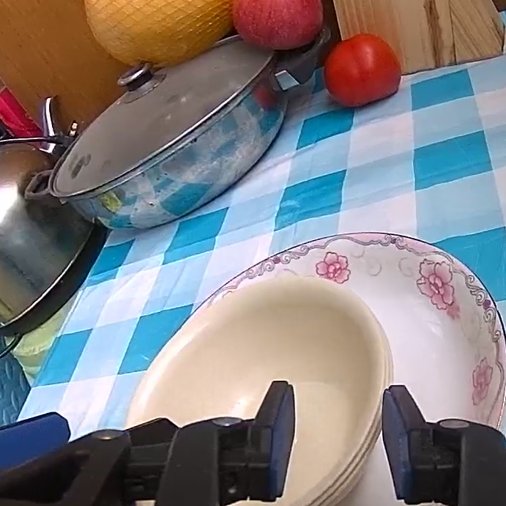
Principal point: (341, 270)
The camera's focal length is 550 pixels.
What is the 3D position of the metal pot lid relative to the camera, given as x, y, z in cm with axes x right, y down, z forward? (-15.3, -14.5, 45.1)
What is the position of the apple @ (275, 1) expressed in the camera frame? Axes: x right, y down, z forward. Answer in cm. (-5.1, -23.3, 42.9)
